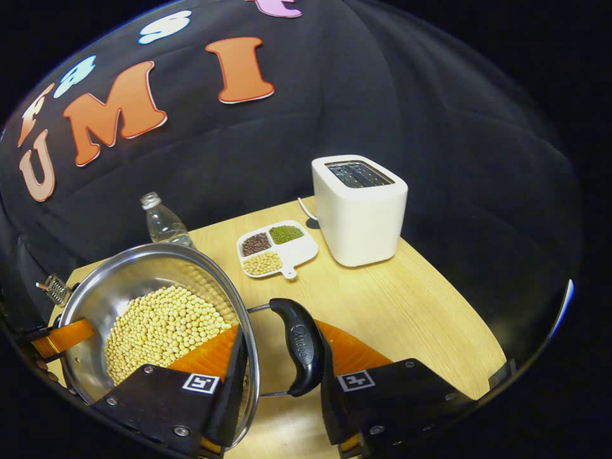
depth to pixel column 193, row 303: 20 cm
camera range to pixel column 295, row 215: 57 cm
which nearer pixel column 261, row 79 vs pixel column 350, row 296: pixel column 350, row 296
